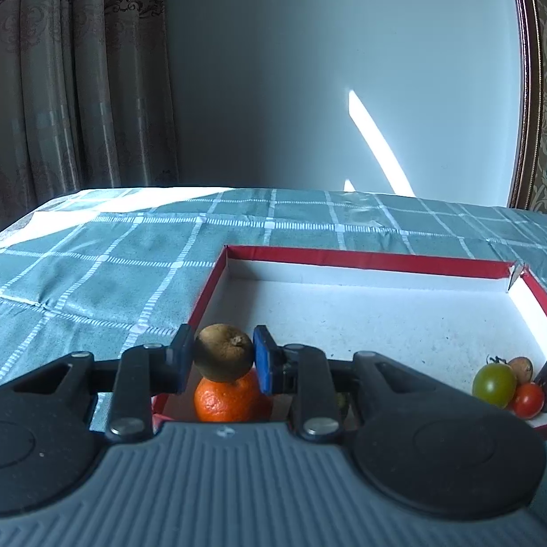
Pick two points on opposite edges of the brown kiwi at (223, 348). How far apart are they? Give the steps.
Actual span: about 2.6 cm
Edge pixels: (223, 323), (223, 382)
Span in pixels = 382 - 323 = 59 px
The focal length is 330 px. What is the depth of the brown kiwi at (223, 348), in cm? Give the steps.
Distance = focal length * actual span / span in pixels = 330 * 2.6 / 59 = 14.5 cm
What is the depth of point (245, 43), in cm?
97.0
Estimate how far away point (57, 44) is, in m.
0.67
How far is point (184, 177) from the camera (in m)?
1.30
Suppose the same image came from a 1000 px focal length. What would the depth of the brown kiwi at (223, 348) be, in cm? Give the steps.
Distance = focal length * actual span / span in pixels = 1000 * 2.6 / 59 = 44.1 cm
